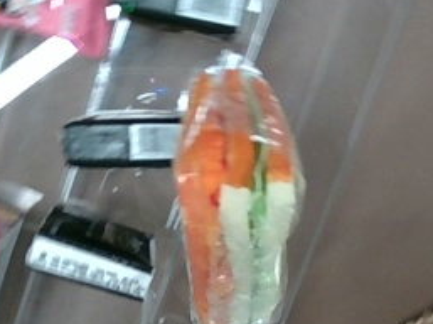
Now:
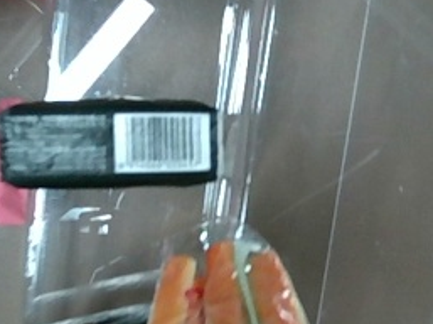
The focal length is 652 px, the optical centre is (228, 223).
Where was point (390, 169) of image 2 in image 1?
[351, 82]
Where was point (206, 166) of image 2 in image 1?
[233, 23]
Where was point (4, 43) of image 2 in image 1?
out of view
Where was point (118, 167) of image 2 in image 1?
[179, 12]
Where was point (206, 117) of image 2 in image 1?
out of view
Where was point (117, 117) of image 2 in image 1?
out of view
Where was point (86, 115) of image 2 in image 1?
out of view
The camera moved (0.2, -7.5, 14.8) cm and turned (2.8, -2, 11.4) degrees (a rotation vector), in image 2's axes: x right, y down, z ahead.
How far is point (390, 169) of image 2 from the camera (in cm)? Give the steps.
Same point in image 1: (351, 82)
Lens distortion: small
With the camera's turn undone = (351, 82) rotated by (-2.8, 2, -11.4) degrees = (346, 90)
Disparity in y = 90 - 169 = -79 px
Pixels from centre = 90 - 223 = -133 px
Depth = (focal length * move down - pixels from centre * move ahead) / disparity = (652 * (-7.5) - (-133) * 14.8) / (-79) = (-4890 - (-1968.4)) / (-79) = -2921.6 / (-79) = 37.0 cm
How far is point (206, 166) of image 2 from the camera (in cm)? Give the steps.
Same point in image 1: (233, 23)
Lens distortion: small
With the camera's turn undone = (233, 23) rotated by (-2.8, 2, -11.4) degrees = (219, 58)
Disparity in y = 58 - 166 = -108 px
Pixels from centre = 58 - 223 = -165 px
Depth = (focal length * move down - pixels from centre * move ahead) / disparity = (652 * (-7.5) - (-165) * 14.8) / (-108) = (-4890 - (-2442)) / (-108) = -2448 / (-108) = 22.7 cm
